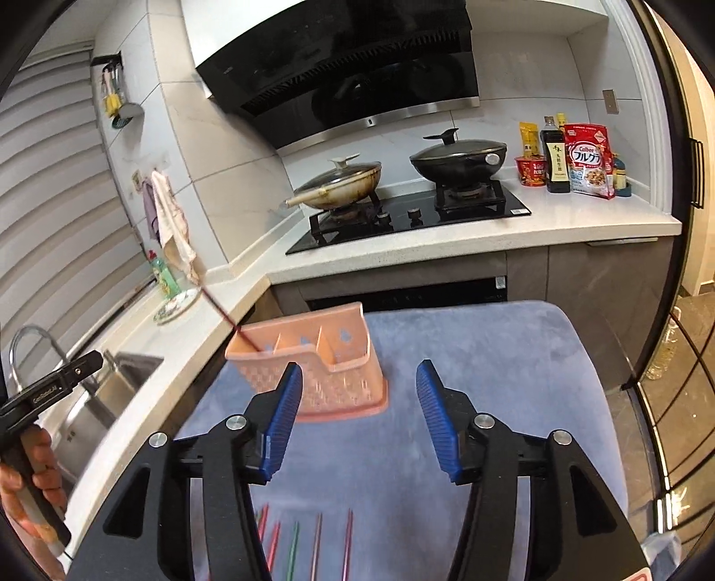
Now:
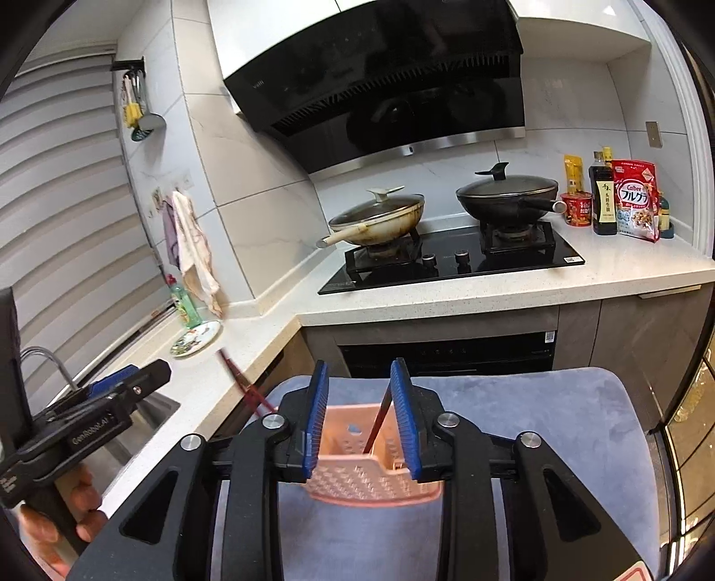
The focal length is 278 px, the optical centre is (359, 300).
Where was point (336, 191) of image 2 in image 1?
[303, 163]
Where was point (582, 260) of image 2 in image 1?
[528, 212]
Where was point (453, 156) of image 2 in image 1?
[411, 126]
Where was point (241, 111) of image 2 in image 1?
[212, 95]
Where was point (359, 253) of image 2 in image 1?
[322, 217]
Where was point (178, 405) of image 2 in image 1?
[161, 360]
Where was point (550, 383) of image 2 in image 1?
[491, 312]
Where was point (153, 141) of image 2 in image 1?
[132, 127]
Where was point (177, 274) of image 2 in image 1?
[157, 248]
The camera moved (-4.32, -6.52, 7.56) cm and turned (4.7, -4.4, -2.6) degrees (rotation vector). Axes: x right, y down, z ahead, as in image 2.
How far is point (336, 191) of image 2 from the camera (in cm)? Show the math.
Match in image 1: (303, 163)
Lens distortion: too large to triangulate
Depth by eye: about 115.1 cm
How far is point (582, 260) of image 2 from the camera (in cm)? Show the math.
Match in image 1: (528, 212)
Lens distortion: too large to triangulate
Depth by eye: about 51.5 cm
